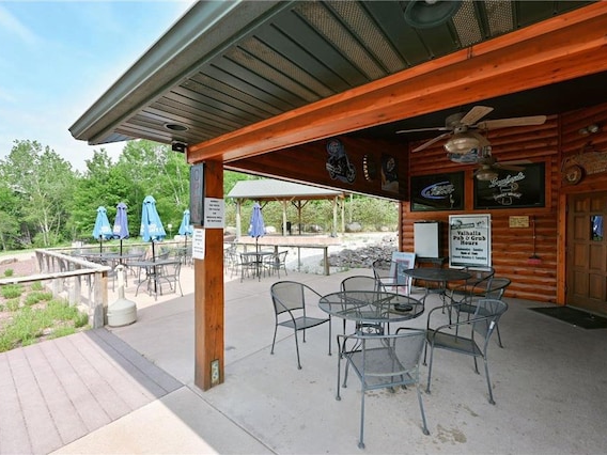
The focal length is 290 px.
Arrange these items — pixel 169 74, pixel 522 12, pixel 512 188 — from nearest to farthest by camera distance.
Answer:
pixel 522 12
pixel 169 74
pixel 512 188

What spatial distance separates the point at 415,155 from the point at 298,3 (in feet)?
19.9

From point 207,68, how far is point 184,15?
279mm

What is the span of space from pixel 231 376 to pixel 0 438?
1.58m

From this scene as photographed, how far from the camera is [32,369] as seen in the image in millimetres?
3045

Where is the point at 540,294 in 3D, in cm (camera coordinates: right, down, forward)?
(430, 121, 518)

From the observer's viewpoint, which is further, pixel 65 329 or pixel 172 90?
pixel 65 329

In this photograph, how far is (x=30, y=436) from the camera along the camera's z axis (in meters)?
2.10

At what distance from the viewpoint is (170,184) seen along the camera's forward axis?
1045 inches

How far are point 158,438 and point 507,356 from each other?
339 centimetres

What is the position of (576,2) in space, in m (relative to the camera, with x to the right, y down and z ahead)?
(0.92, -0.76, 0.96)

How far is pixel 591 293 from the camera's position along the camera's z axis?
446cm

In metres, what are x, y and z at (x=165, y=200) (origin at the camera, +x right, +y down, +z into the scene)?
(-10.99, -2.18, 23.85)

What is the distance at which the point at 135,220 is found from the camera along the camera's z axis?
74.0ft

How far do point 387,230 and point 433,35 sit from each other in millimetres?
24729

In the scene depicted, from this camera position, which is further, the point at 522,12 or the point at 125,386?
the point at 125,386

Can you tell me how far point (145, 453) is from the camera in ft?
6.34

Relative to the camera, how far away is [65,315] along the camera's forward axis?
480 cm

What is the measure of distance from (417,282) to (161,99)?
6.14m

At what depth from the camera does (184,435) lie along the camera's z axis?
6.85ft

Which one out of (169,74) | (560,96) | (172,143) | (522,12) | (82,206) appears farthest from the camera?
(82,206)

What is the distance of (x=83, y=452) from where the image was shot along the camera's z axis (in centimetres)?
195
